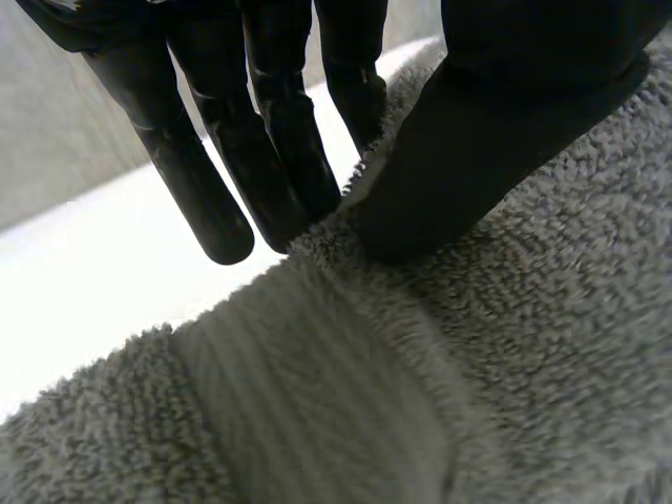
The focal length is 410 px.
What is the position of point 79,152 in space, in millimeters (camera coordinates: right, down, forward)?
(-345, -138, 547)

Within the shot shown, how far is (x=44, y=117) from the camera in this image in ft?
1.686

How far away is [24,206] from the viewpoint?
523mm

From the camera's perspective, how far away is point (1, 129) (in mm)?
491

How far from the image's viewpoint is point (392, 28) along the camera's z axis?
84.4 centimetres

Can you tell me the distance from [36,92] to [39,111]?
22 mm

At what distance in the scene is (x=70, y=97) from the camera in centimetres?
52.6

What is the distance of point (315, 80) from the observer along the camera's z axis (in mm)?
756

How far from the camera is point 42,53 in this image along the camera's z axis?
0.498 metres

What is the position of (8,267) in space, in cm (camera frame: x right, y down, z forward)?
(-34.2, 1.2, 42.6)

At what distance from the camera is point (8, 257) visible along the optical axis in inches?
17.57

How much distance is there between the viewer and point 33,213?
529mm

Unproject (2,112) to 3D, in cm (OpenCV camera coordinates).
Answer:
(-39.9, -17.0, 48.7)
